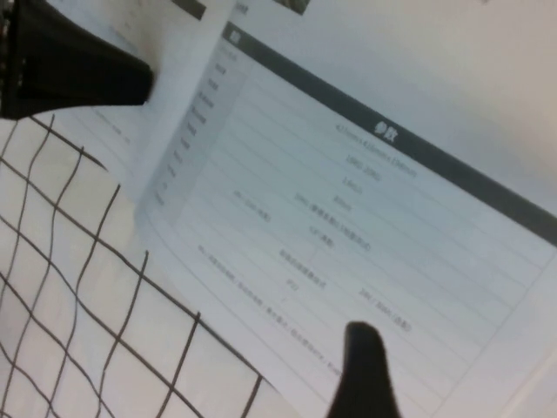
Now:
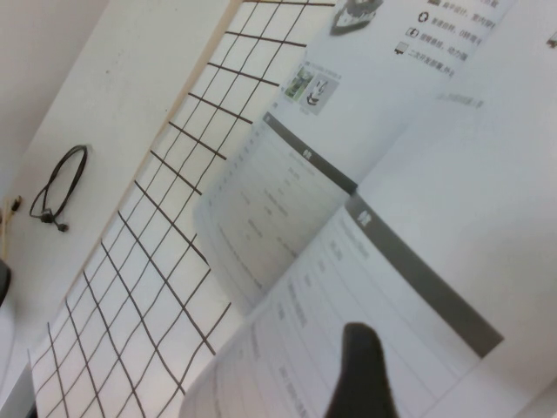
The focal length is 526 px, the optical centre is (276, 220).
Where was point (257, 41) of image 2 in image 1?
out of view
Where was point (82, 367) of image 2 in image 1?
out of view
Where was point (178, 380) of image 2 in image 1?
[46, 256]
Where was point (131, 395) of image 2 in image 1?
[5, 286]
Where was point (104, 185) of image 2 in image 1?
out of view
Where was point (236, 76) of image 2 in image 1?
out of view
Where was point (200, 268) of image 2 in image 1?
[36, 133]
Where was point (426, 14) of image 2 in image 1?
out of view
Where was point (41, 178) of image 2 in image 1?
out of view
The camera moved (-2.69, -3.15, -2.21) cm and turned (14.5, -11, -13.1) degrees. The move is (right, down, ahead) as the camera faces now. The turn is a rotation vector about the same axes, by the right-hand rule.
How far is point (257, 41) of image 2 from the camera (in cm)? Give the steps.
In image 1: out of view, so can't triangulate
Estimated depth ≈ 54.3 cm
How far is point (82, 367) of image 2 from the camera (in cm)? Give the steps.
In image 1: out of view, so can't triangulate
Estimated depth ≈ 55.5 cm
